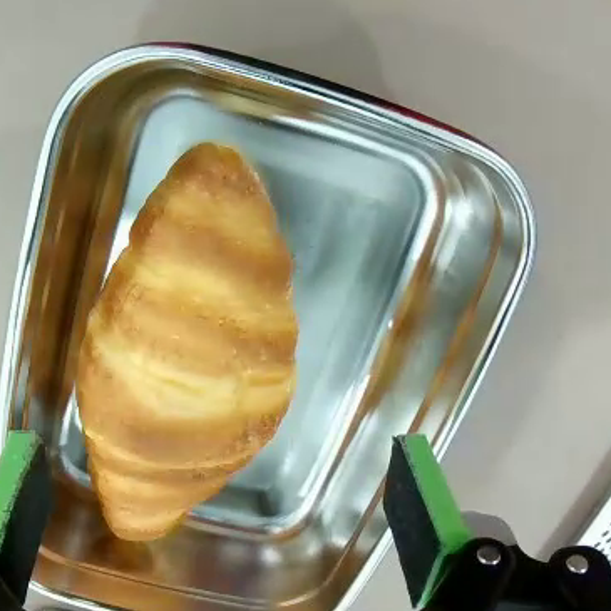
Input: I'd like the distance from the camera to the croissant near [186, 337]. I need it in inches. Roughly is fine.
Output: 7in, roughly.
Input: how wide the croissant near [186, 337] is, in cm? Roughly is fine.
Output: About 7cm.
